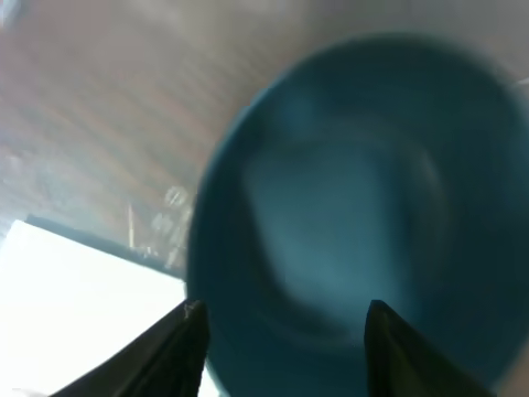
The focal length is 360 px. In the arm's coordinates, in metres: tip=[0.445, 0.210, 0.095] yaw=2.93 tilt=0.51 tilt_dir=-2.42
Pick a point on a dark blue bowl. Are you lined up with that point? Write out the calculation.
Dark blue bowl: pixel (375, 197)
Going straight down, the gripper lands at: (228, 263)
Offset right in the picture: about 0.080 m
Offset up in the picture: about 0.032 m
Picture right, in the arm's axes = (cos(yaw), sin(yaw)) = (cos(2.93), sin(2.93)) = (-0.978, 0.210)
Picture up, in the arm's axes = (-sin(yaw), cos(yaw)) = (-0.210, -0.978)
Move = offset right * picture right + offset up * picture up = 0.080 * (-0.978, 0.210) + 0.032 * (-0.210, -0.978) = (-0.085, -0.014) m
Target = tip + move = (0.445, 0.210) + (-0.085, -0.014) = (0.360, 0.196) m
Length of the move = sqrt((-0.085)^2 + (-0.014)^2) = 0.086 m
Lined up (within 0.02 m)? 0.086 >= 0.02, so no
